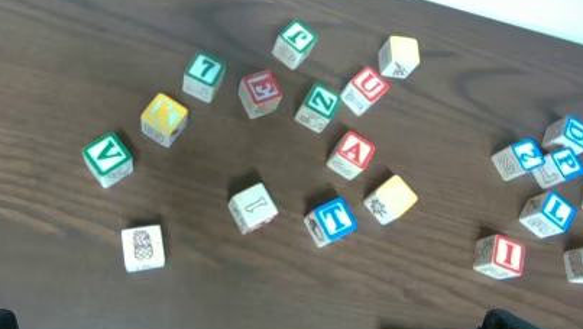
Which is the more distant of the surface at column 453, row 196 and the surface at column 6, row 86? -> the surface at column 453, row 196
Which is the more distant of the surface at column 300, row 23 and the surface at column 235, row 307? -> the surface at column 300, row 23
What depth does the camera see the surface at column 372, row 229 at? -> ~0.450 m
